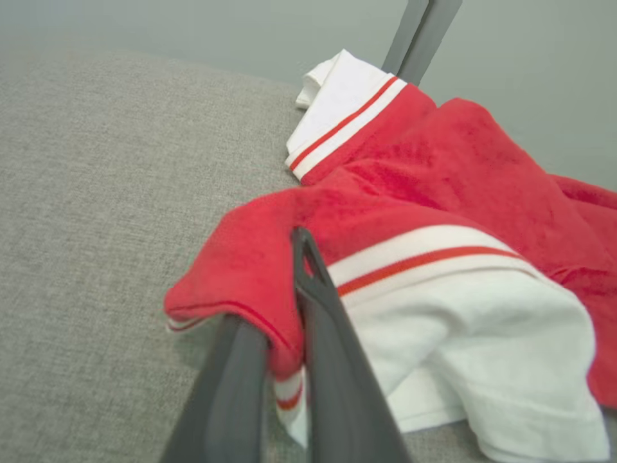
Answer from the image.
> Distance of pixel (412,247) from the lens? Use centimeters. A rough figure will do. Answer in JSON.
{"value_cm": 11}
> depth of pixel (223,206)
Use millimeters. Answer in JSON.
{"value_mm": 158}
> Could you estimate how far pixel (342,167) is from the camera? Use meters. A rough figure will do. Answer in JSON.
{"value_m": 0.17}
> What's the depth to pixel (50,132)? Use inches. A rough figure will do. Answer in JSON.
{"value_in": 6}
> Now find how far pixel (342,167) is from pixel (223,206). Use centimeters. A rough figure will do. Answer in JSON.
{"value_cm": 7}
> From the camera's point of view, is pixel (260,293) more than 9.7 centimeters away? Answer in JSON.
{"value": false}
